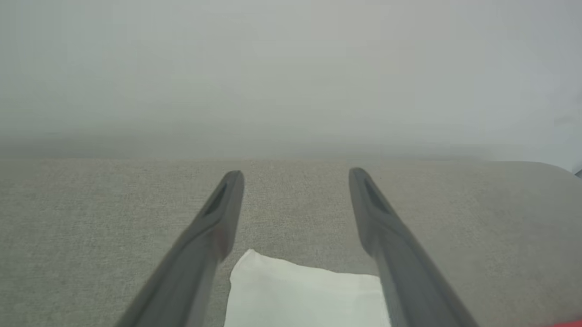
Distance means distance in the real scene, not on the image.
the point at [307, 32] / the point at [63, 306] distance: 0.375 m.
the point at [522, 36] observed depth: 0.400 m.
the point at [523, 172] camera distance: 0.448 m.
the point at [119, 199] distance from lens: 0.266 m.
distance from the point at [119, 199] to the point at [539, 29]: 0.643 m.
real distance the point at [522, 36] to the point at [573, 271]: 0.364 m.
